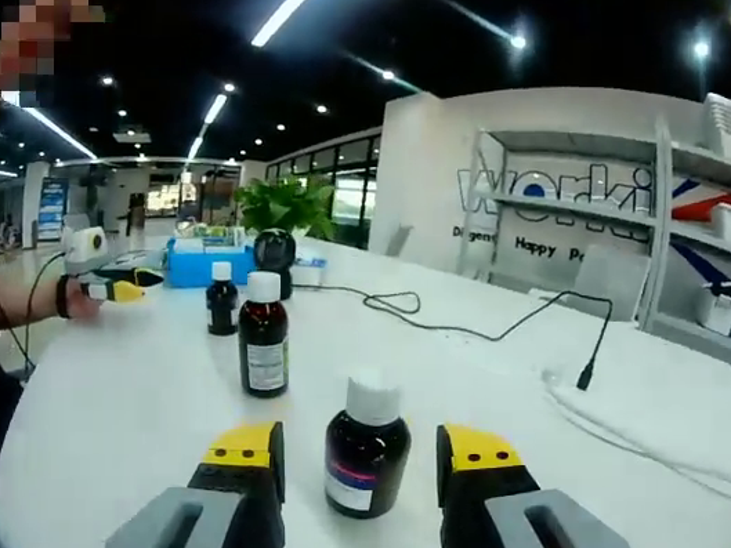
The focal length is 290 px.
Say the depth of the bottle @ (366, 447). Report lengths in m.
Answer:
0.13 m
Would you say the surface at (576, 383) sits under 0.5 m away from the camera?
Answer:
yep
Give the depth of the surface at (518, 178) relative to the camera. Report lengths in m.
Answer:
2.29 m
